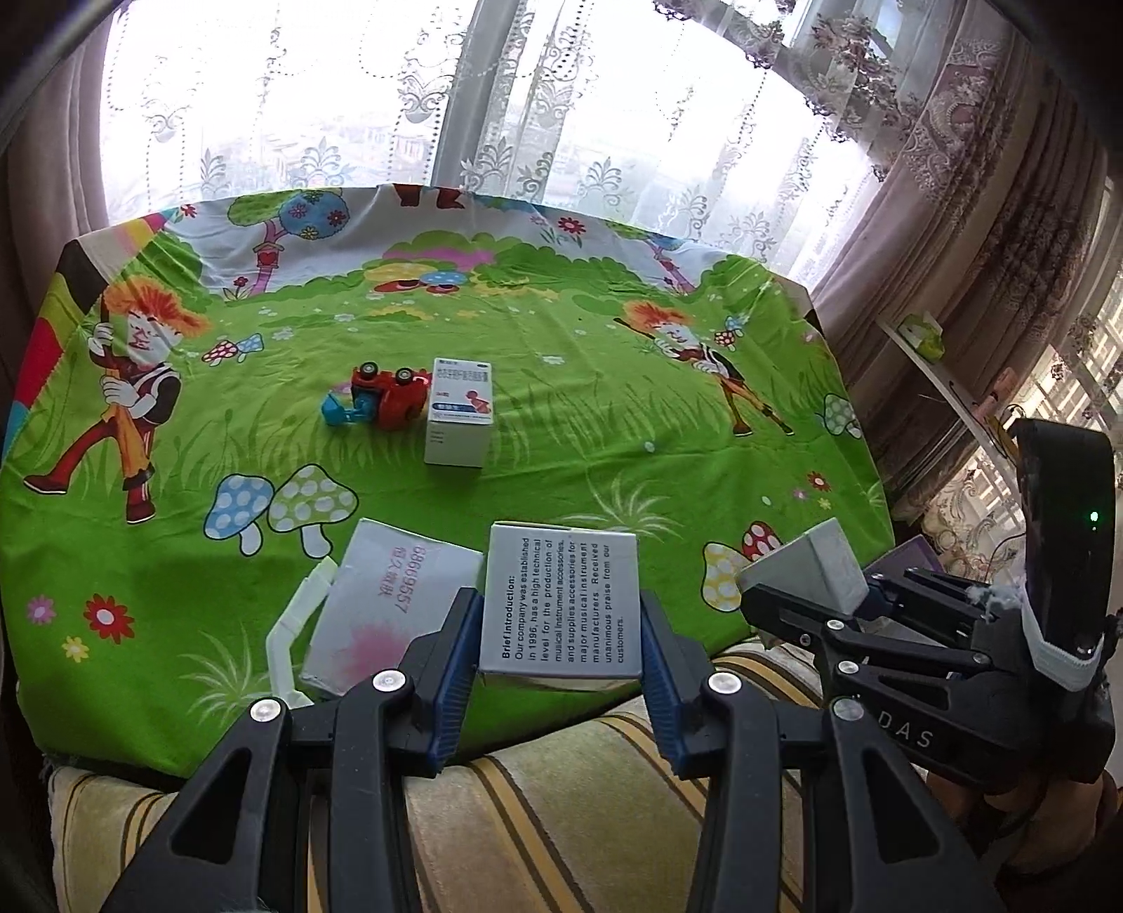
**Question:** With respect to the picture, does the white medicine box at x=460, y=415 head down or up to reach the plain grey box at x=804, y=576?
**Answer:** down

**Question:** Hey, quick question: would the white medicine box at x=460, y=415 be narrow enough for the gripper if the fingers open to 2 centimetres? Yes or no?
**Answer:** No

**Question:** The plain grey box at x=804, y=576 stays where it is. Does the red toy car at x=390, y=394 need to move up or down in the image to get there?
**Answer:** down

